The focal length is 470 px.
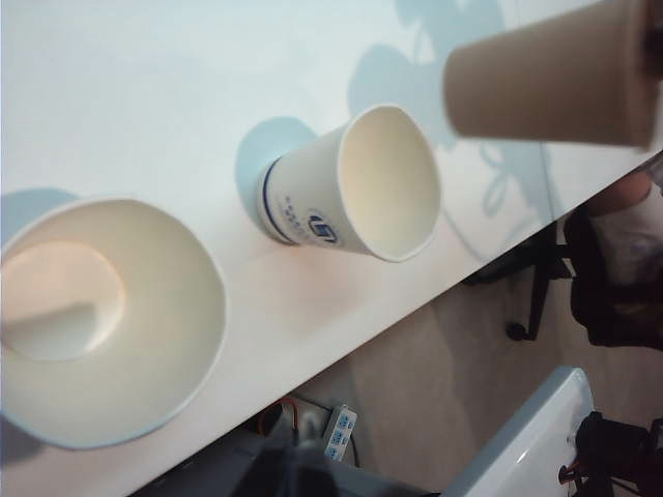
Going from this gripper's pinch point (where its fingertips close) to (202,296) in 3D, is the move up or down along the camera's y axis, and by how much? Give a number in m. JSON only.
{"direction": "up", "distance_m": 0.021}

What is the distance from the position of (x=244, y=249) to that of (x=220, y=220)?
2.2 cm

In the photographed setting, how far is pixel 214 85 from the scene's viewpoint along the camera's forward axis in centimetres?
25.6

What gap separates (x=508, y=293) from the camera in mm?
2006

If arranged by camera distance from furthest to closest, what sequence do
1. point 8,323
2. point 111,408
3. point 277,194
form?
point 277,194 → point 8,323 → point 111,408

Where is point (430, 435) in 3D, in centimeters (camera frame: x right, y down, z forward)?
(31.7, 65.4, 166.3)

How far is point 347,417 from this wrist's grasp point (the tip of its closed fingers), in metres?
1.335

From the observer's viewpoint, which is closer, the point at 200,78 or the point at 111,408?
the point at 111,408

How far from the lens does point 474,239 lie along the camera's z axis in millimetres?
421

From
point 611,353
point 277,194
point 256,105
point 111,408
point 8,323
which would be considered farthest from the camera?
point 611,353

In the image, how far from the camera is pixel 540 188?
1.641 ft

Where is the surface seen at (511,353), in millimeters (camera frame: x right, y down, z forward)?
(732, 445, 2022)

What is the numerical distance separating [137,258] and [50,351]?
0.056m

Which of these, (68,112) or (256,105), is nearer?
(68,112)

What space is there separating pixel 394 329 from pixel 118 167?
137.7 centimetres

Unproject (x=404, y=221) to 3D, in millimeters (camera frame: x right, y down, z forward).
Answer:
(34, -15, 251)

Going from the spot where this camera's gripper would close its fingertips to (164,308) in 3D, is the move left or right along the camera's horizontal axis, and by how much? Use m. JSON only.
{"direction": "left", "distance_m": 0.065}

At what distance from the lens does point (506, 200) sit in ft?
1.493

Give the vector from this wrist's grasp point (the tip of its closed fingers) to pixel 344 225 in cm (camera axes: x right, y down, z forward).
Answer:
(1.1, -4.9, 11.6)

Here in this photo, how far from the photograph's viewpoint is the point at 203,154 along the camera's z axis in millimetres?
252

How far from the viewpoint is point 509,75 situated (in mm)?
237

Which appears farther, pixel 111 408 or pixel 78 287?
pixel 78 287

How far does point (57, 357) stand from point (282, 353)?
0.389 feet

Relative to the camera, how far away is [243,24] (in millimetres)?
268

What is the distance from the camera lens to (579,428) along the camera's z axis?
1.815ft

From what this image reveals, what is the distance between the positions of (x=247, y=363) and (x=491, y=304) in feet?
5.866
